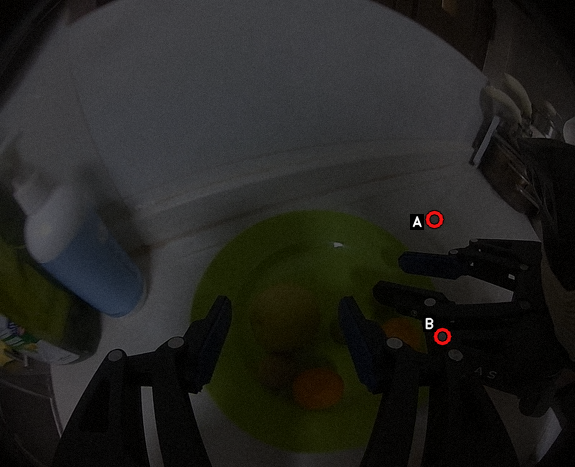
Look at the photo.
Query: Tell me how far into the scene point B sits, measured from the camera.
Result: 3.1 in
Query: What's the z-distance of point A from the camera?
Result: 10.4 in
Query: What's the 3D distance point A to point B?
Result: 9.7 in
